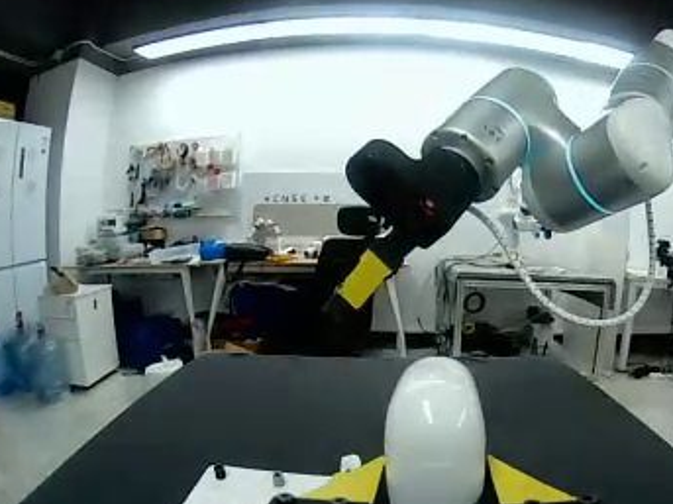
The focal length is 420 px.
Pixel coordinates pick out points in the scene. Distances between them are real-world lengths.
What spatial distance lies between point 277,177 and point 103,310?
1664 millimetres

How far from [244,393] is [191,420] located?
104 millimetres

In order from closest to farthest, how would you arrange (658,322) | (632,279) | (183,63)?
(632,279), (658,322), (183,63)

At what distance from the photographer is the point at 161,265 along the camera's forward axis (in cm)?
276.7

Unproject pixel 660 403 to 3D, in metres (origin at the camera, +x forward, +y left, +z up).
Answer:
(1.836, -1.947, -0.904)

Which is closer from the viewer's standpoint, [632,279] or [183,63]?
[632,279]

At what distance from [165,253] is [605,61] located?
3675 mm

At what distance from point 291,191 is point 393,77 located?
1.214 meters

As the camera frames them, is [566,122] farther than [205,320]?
No

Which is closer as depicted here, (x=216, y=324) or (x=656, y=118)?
(x=656, y=118)

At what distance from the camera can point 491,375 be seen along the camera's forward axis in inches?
24.01

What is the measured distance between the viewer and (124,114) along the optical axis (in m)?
3.493

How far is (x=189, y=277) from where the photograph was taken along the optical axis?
2805 mm

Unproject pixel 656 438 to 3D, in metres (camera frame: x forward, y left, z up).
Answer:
(0.347, -0.373, -0.220)

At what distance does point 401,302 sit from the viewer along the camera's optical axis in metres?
3.163

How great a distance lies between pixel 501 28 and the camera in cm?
248.9

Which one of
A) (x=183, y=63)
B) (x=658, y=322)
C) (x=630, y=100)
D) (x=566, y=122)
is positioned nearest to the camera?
(x=630, y=100)

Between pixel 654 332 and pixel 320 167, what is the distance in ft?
10.450

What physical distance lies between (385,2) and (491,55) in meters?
0.983

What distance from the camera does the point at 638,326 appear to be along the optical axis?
2.796 m

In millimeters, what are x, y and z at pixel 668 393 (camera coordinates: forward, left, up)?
(1944, -2129, -896)

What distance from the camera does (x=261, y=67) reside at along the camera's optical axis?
129.56 inches

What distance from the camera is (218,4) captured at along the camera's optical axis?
2950 mm
